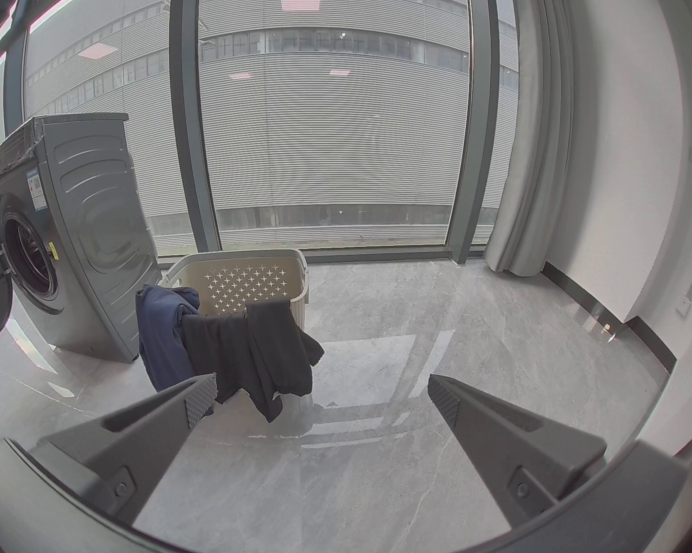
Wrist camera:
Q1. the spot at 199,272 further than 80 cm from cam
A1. No.

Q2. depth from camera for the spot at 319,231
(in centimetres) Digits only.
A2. 131.0

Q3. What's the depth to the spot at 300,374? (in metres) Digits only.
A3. 0.510

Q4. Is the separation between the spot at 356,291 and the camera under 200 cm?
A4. Yes.

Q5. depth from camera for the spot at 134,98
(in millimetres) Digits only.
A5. 655

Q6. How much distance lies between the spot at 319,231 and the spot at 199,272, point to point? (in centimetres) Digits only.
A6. 79.1

